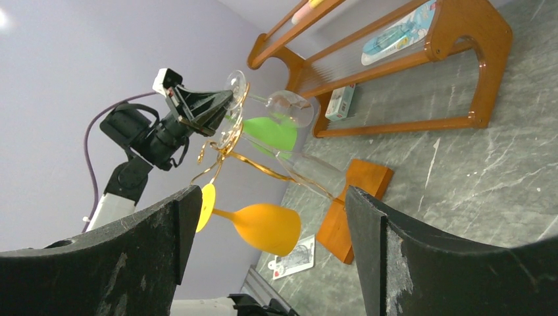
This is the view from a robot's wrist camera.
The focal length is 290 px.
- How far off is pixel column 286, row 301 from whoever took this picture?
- 69.9 cm.
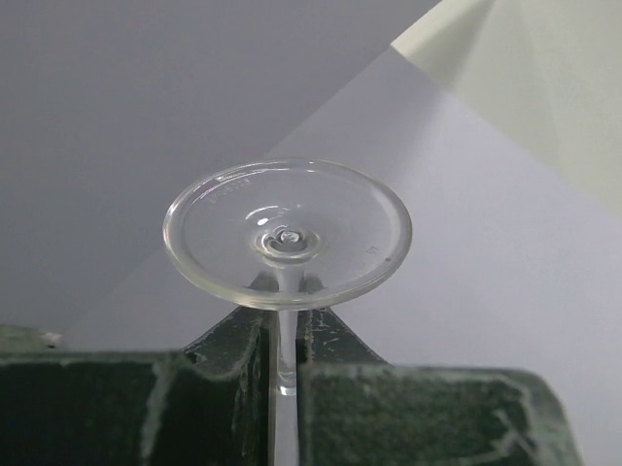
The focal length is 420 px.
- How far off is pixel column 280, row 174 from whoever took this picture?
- 13.7 cm.
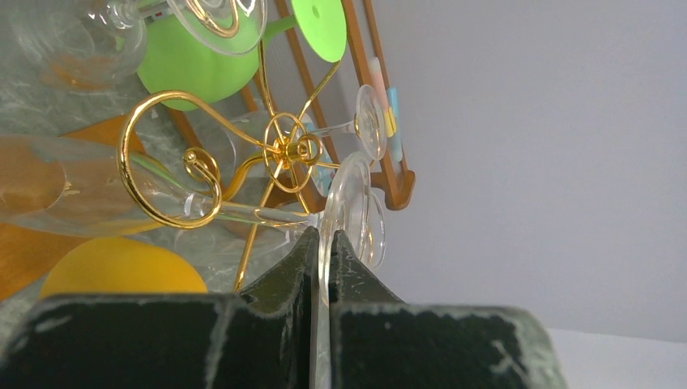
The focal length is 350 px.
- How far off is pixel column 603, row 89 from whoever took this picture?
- 55.8 cm.
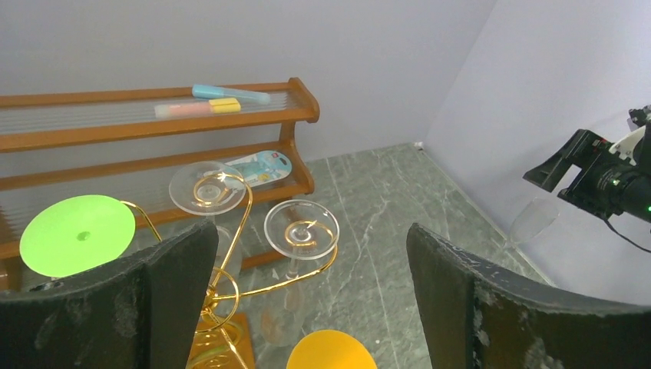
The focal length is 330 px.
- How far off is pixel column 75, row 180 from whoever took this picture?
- 51.6 cm.
